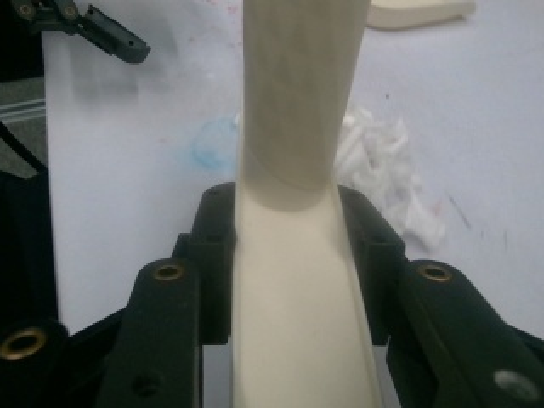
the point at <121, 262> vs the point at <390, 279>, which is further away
the point at <121, 262>
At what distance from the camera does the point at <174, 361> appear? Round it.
0.05m
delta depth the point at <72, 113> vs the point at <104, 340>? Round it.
0.16m
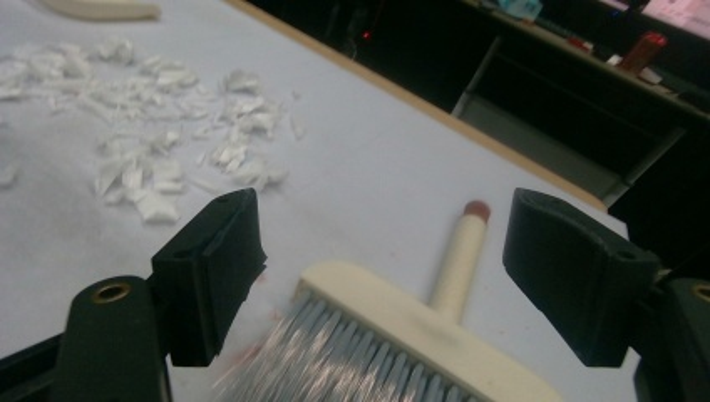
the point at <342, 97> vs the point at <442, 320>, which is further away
the point at <342, 97>
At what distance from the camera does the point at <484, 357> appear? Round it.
0.20m
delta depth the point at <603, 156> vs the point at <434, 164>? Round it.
1.19m
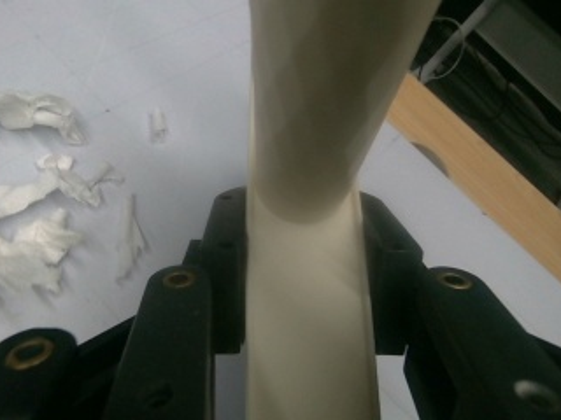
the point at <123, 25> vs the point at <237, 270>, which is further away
the point at <123, 25>
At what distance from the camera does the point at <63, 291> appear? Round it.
0.15m
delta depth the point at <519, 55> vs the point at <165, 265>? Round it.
1.13m
